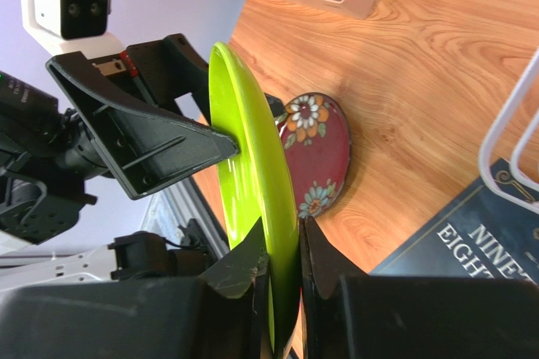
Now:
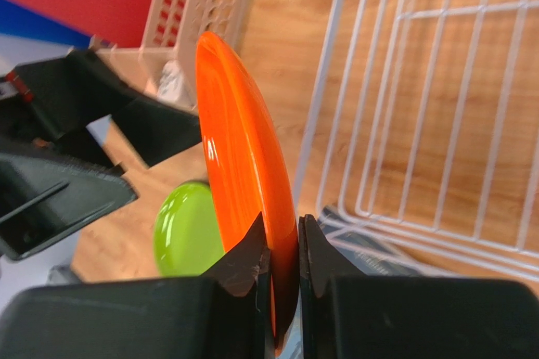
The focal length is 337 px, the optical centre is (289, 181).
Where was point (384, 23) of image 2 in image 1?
out of view
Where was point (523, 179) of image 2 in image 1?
out of view
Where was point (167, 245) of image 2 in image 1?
hidden
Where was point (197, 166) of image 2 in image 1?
[328, 78]
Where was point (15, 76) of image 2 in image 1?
moved
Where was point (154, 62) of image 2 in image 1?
out of view
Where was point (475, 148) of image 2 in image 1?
out of view
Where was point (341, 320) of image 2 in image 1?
on the gripper
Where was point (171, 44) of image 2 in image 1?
out of view
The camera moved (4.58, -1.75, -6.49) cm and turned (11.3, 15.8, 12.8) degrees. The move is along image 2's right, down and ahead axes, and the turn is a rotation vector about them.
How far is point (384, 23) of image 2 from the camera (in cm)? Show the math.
Same point in image 1: out of view, so can't triangulate
Depth ≈ 35.4 cm
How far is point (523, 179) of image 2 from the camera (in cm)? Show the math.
Same point in image 1: out of view, so can't triangulate
Depth ≈ 26.9 cm
